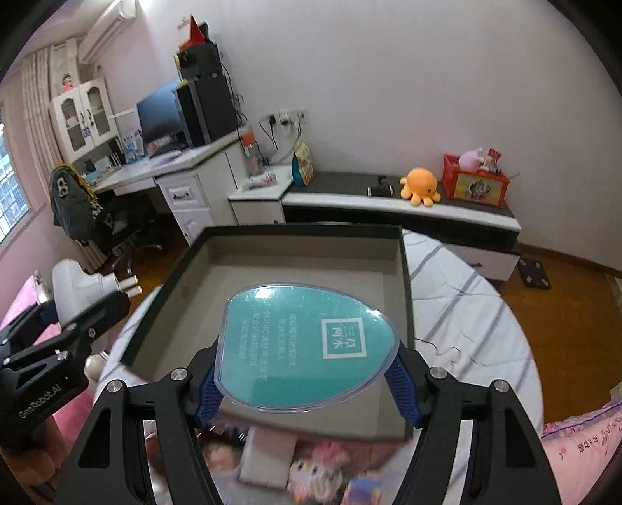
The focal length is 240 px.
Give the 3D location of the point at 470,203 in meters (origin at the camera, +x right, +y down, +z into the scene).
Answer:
(0.786, -0.301, 0.925)

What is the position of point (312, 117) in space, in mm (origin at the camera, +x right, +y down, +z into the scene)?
(30, -805, 1113)

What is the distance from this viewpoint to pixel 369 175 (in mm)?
1216

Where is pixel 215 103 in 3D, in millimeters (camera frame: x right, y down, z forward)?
(-470, -843, 966)

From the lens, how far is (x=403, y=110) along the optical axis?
0.941 m

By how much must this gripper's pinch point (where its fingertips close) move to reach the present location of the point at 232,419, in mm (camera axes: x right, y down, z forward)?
(-58, 80, 21)

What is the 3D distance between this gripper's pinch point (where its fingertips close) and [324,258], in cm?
20.5

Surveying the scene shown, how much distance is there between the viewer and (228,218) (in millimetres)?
1226

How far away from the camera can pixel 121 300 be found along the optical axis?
0.117 metres

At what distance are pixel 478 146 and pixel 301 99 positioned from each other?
3.216 ft

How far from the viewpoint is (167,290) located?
26.5 cm

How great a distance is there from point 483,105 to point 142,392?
56.74 inches

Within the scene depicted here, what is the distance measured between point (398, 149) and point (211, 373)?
1322 millimetres

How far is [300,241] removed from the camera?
31.9cm

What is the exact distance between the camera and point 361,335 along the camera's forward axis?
8.2cm

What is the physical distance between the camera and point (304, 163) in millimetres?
1178

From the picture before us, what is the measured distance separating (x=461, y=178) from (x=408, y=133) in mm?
363

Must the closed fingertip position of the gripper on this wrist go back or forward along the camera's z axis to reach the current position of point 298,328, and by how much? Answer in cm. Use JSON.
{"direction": "back", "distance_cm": 4.4}

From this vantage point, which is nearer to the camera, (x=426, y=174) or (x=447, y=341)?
(x=447, y=341)

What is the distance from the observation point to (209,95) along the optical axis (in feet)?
2.978

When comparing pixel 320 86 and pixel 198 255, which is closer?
pixel 198 255

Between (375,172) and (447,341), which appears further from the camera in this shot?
(375,172)

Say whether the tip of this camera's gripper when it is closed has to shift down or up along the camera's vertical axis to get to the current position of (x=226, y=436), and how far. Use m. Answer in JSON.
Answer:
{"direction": "down", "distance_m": 0.120}

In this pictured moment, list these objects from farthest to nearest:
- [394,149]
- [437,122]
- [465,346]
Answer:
[394,149] → [437,122] → [465,346]

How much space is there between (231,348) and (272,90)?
139.4cm

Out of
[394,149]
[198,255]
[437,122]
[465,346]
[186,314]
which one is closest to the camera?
[465,346]

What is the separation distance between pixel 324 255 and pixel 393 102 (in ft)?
3.550
